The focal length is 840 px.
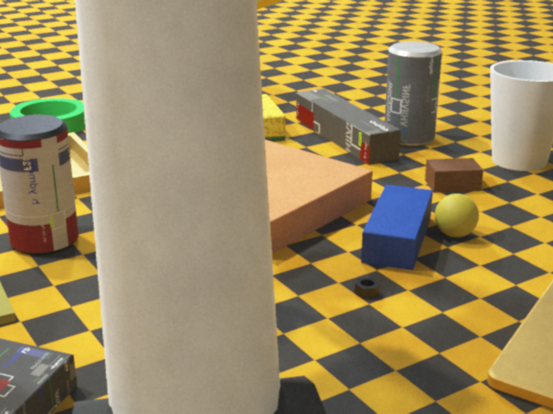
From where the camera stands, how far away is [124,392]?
0.944ft

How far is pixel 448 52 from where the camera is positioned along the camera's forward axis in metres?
1.531

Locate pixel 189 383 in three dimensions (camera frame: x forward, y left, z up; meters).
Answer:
(0.278, 0.029, -0.058)

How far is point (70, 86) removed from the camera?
1326mm

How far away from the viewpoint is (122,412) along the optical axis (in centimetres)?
29.0

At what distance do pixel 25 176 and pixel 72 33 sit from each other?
3.217ft

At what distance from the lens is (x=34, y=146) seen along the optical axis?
753 mm

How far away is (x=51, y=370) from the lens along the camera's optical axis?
22.92 inches

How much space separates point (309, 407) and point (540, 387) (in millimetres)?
346

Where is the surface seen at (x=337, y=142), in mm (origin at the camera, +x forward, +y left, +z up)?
(1078, -78, 83)

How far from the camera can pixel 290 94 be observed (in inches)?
50.78

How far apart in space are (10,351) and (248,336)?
37.2 centimetres

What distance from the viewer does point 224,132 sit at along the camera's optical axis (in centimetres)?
27.5

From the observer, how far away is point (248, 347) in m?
0.285

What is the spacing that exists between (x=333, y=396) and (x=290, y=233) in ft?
0.800

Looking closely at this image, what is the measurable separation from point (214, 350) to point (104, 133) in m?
0.080

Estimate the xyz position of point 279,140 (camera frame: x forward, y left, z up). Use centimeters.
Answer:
(109.3, -0.4, 8.7)

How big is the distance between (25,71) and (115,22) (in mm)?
1214
